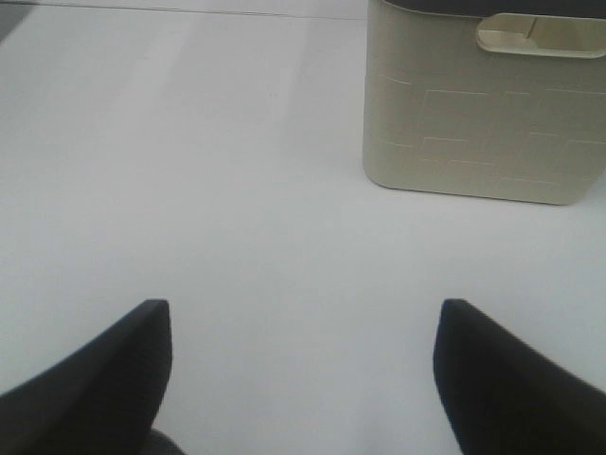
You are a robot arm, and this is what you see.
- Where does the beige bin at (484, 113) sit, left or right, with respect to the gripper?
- right
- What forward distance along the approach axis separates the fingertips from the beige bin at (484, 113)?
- about 287 millimeters
